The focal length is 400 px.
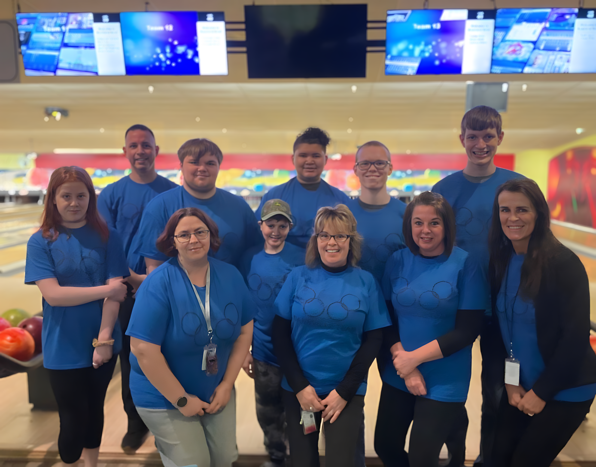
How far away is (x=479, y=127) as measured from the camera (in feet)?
4.87

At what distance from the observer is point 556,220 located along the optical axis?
9.49 m

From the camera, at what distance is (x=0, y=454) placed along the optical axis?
1.76m

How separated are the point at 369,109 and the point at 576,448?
3.90 metres

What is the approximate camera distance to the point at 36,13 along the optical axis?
2406 millimetres

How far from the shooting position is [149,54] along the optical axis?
2453mm

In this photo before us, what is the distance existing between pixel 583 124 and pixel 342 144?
3499 millimetres

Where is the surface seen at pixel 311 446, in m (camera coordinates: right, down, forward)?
(0.04, 0.65, 1.23)

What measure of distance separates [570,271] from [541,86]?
11.9 ft

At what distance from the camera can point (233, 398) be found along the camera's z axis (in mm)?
1353

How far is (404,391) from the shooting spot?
4.28 feet

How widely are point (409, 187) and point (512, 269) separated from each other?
6720 mm

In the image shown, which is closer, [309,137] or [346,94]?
[309,137]

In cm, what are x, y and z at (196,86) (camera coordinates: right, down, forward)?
(-99, -143, 390)

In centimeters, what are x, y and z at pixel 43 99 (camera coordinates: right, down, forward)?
(-289, -153, 456)

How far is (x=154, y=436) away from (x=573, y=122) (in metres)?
6.70

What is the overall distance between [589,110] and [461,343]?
5197 mm

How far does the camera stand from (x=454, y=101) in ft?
14.4

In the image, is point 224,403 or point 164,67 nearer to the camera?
point 224,403

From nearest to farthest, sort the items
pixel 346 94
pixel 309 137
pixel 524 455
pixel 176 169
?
1. pixel 524 455
2. pixel 309 137
3. pixel 176 169
4. pixel 346 94

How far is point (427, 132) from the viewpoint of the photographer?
604 cm

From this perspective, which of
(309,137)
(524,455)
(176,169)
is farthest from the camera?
(176,169)

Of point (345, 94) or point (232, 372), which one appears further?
point (345, 94)
